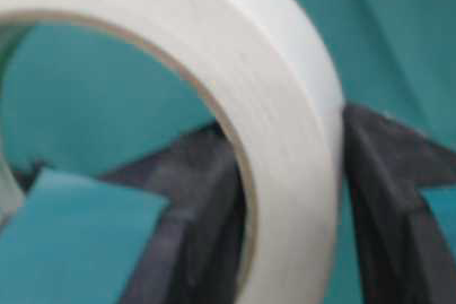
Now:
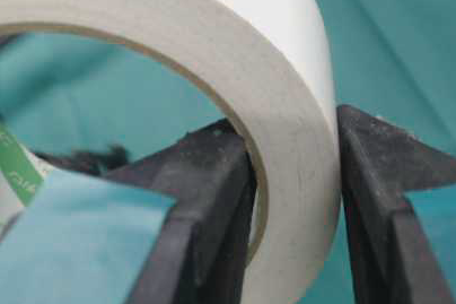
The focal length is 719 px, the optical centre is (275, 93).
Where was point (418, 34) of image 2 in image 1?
out of view
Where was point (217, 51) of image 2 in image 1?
moved
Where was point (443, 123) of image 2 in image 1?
[398, 95]
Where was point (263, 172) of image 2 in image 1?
moved
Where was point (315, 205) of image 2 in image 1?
moved
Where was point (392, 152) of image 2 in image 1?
on the gripper
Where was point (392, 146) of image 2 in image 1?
on the gripper
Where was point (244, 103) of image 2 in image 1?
moved
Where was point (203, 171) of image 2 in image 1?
on the gripper
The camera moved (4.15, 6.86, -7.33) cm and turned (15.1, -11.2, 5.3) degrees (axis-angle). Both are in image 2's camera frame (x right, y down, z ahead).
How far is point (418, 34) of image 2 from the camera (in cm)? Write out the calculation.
Match in image 1: out of view, so can't triangulate
Depth by eye ≈ 45.4 cm
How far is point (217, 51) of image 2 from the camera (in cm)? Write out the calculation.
Match in image 1: it moved, so can't triangulate
Depth by eye ≈ 11.9 cm
